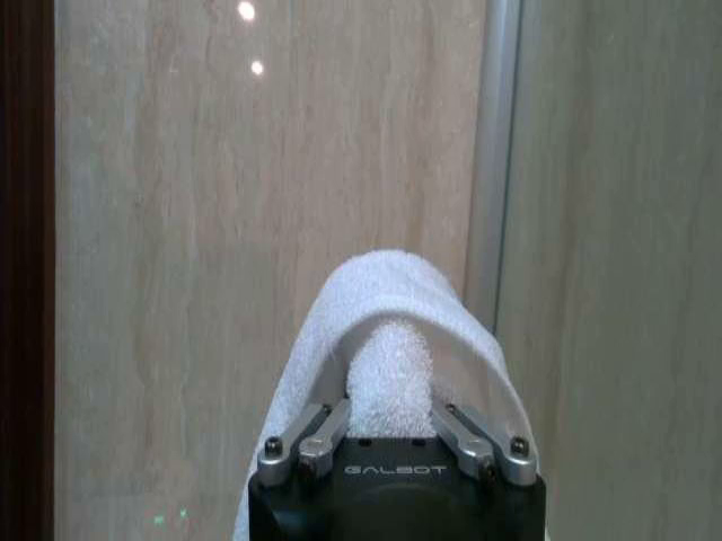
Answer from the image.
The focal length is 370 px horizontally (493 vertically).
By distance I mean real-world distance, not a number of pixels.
As the crow flies, the spot at column 454, row 104 to the spot at column 536, row 163 is 128 mm.
As the crow flies, the spot at column 213, row 413 to the spot at column 77, row 369 is 156 mm.
As the crow flies, the spot at column 456, row 320 to the spot at column 42, row 115 is 452 mm.
